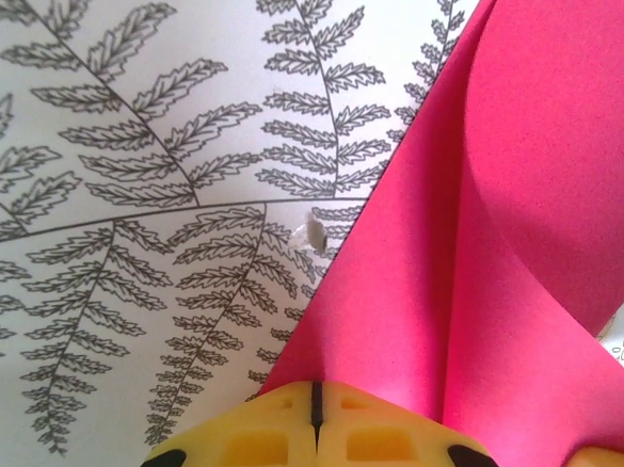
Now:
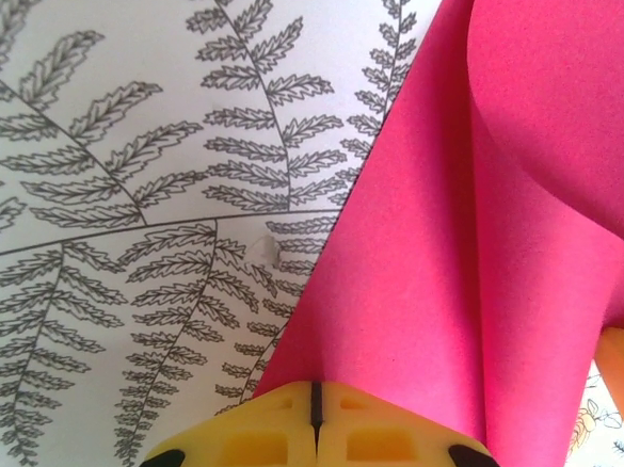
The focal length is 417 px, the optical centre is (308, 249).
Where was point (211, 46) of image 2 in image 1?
[278, 28]
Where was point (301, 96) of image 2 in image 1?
[355, 85]
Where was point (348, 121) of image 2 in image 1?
[395, 112]
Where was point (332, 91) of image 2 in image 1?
[384, 81]
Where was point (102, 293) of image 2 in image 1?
[149, 275]
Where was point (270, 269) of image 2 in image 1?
[311, 255]
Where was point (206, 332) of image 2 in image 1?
[245, 316]
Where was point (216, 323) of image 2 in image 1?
[255, 308]
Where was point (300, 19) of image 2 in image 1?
[361, 9]
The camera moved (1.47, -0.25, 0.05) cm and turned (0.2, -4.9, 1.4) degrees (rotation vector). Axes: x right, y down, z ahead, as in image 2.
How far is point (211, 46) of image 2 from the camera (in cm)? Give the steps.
Match in image 1: (278, 28)
Lens distortion: small
Corrected for the turn = (278, 28) rotated by (-0.2, 4.9, -1.4) degrees = (308, 31)
Shift in x = 308 - 211 = 97 px
Pixels from centre = 308 - 308 = 0 px
Depth = (focal length * move right - pixels from centre * move ahead) / shift = (417 * 1.47 - 0 * 0.05) / 97 = (612.99 - 0) / 97 = 612.99 / 97 = 6.3 cm
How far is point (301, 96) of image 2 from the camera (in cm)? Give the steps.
Match in image 1: (355, 85)
Lens distortion: small
Corrected for the turn = (355, 85) rotated by (-0.2, 4.9, -1.4) degrees = (387, 83)
Shift in x = 387 - 301 = 86 px
Pixels from centre = 387 - 308 = 79 px
Depth = (focal length * move right - pixels from centre * move ahead) / shift = (417 * 1.47 - 79 * 0.05) / 86 = (612.99 - 3.95) / 86 = 609.04 / 86 = 7.1 cm
